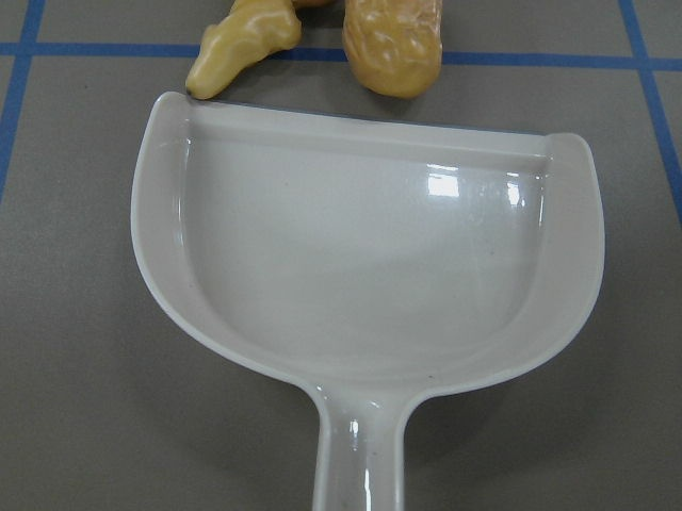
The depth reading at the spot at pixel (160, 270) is 0.230 meters.
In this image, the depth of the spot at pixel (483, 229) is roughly 0.280 meters.
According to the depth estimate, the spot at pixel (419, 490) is 0.236 meters from the camera.
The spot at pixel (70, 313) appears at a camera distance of 0.253 meters.
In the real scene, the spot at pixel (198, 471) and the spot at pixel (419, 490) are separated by 0.105 meters, point to point.
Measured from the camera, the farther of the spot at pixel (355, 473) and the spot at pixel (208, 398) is the spot at pixel (208, 398).
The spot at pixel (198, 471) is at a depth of 0.233 meters.
